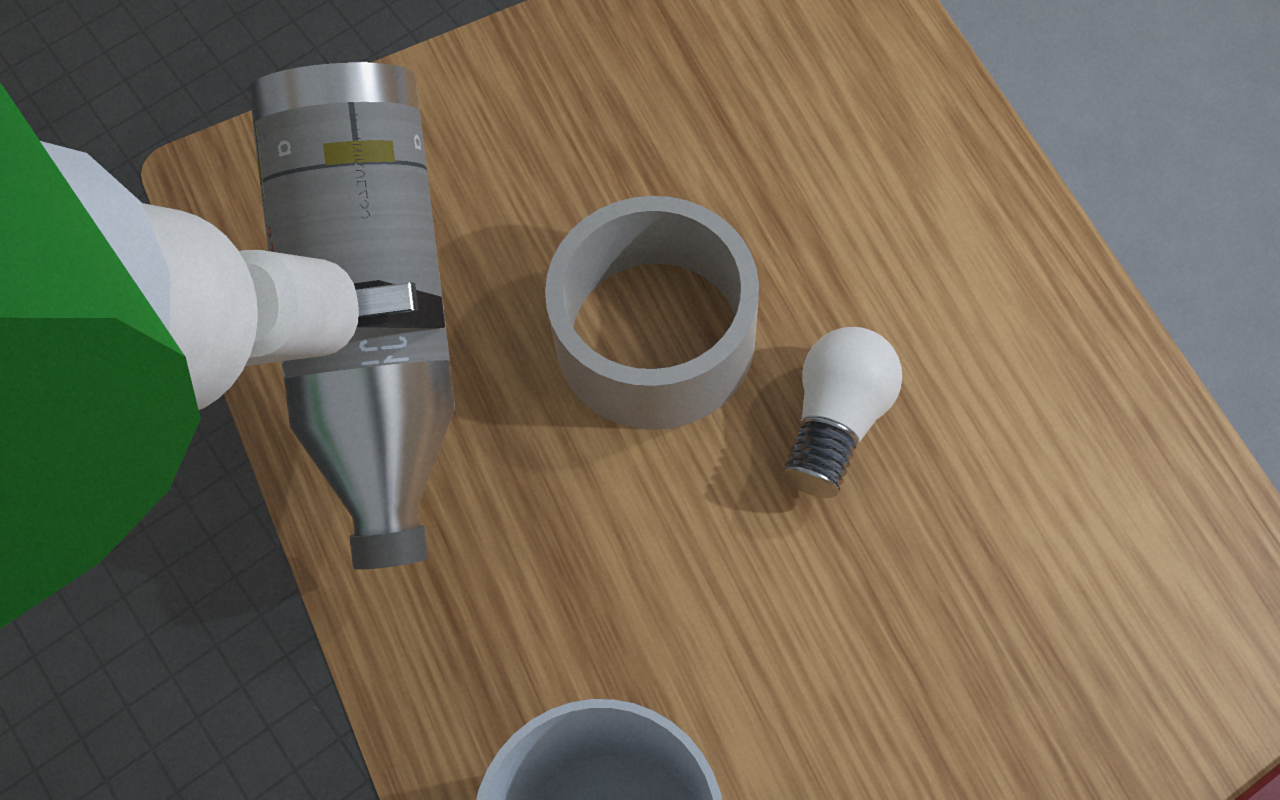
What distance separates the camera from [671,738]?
1.690 feet

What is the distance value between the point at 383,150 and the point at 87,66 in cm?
26.7

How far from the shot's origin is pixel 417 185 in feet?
1.896

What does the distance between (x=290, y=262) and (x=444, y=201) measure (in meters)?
0.269

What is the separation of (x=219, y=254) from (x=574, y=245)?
241mm

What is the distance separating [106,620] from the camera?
63.0 centimetres

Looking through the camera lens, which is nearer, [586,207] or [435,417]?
[435,417]

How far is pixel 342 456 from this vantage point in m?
0.567

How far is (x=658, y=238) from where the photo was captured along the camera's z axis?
66.5 cm

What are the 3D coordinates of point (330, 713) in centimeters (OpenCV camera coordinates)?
(-12.8, 13.0, 61.1)

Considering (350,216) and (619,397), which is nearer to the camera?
(350,216)

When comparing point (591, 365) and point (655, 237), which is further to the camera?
point (655, 237)

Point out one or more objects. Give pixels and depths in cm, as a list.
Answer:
- bottle (373, 228): 56.1 cm
- bulb (840, 405): 61.7 cm

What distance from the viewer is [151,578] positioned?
63.7cm

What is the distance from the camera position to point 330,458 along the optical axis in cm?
57.0

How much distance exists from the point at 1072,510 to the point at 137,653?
15.84 inches

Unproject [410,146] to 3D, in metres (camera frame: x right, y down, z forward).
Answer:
(-0.090, -0.099, 0.576)

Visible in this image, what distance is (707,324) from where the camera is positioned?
2.212ft
